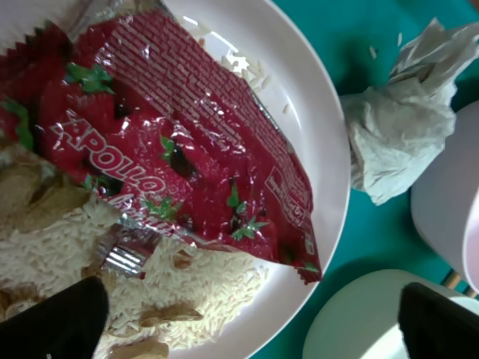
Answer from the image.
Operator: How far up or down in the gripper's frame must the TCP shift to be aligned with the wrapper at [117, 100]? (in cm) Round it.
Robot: The gripper should go 5 centimeters up.
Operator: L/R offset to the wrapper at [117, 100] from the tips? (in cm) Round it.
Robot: About 4 centimeters left, I think.
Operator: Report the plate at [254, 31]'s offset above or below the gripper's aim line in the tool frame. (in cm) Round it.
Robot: The gripper should go 7 centimeters up.
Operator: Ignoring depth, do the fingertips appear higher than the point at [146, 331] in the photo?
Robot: Yes.
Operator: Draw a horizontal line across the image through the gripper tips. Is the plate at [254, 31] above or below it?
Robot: The plate at [254, 31] appears above the gripper tips in the image.
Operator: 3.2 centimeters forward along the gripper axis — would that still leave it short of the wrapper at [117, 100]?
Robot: No.
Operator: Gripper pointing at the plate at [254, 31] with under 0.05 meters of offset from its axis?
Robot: No.
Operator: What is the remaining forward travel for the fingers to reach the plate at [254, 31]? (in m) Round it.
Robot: 0.06 meters forward.
